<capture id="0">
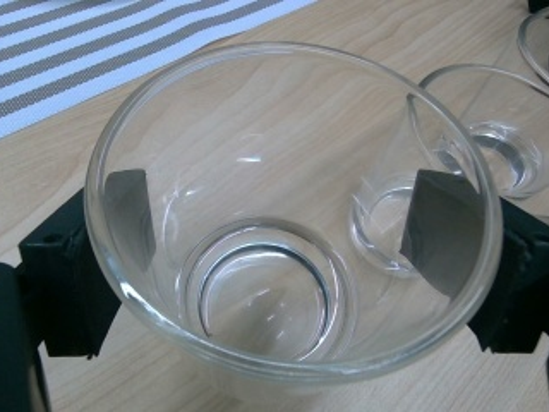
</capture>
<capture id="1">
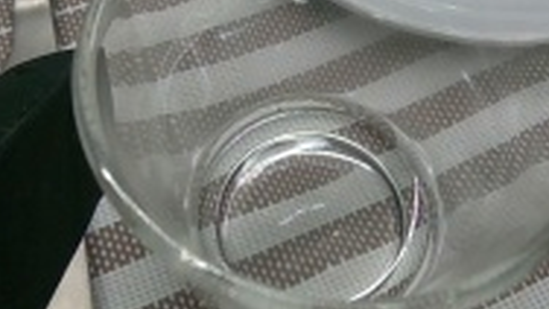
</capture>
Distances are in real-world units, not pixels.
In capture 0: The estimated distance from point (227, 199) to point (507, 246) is 4.0 inches.
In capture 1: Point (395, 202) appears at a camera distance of 6.2 inches.
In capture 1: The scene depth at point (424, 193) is 6.0 inches.
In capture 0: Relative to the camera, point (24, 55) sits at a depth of 9.3 inches.
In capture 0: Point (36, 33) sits 9.8 inches from the camera.
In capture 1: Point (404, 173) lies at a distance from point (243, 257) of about 1.7 inches.
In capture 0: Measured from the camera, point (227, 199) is 6.1 inches away.
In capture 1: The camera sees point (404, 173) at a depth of 6.2 inches.
